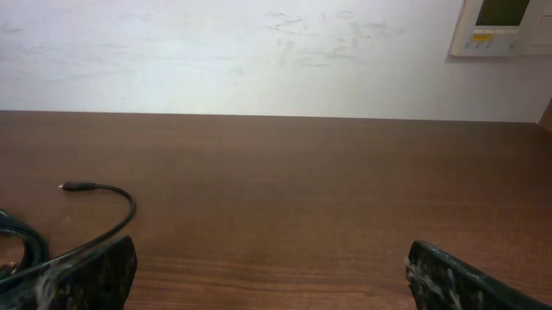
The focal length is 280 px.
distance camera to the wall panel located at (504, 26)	0.509 m
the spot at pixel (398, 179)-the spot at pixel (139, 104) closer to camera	the spot at pixel (398, 179)
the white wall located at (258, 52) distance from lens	0.564 m
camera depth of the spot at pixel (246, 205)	0.372 m
